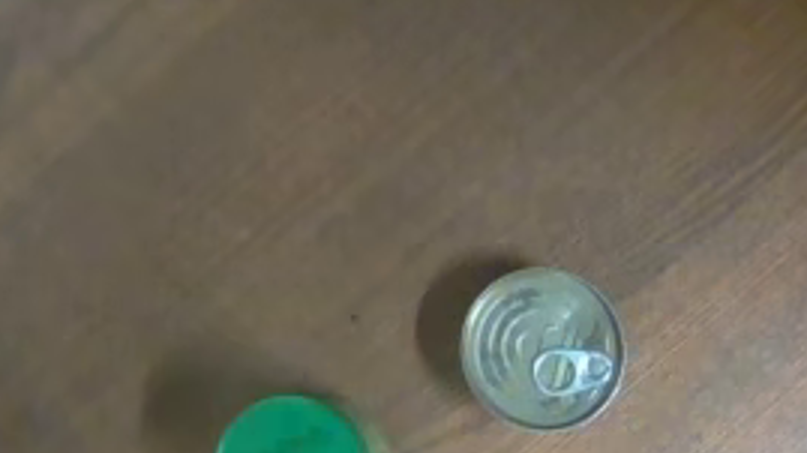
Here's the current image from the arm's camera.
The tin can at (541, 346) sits 457 mm from the camera.
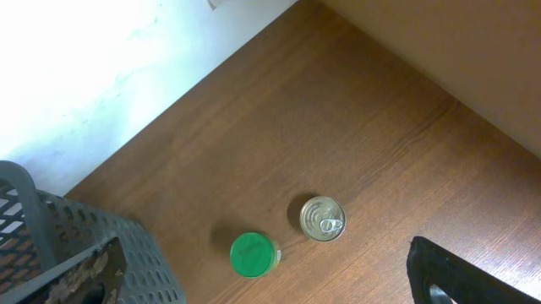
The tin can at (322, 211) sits 461 mm from the camera.
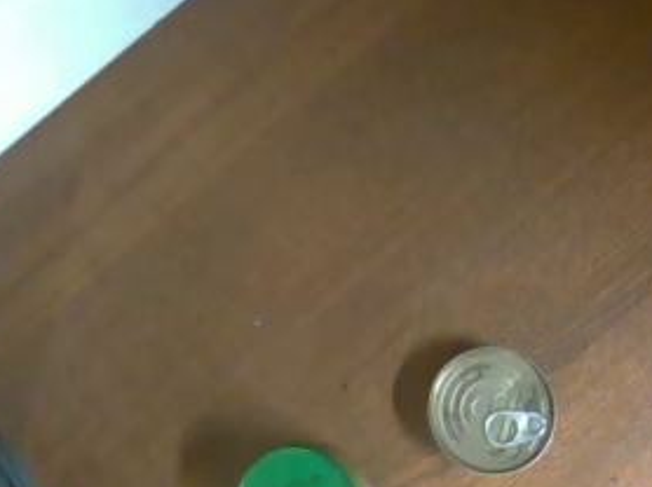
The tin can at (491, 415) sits 456 mm from the camera.
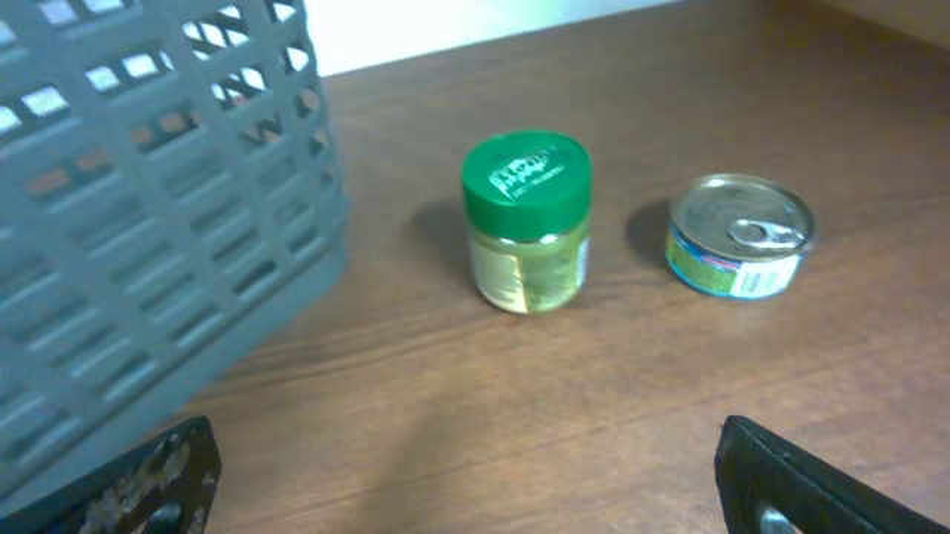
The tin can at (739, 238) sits 263 mm from the camera.
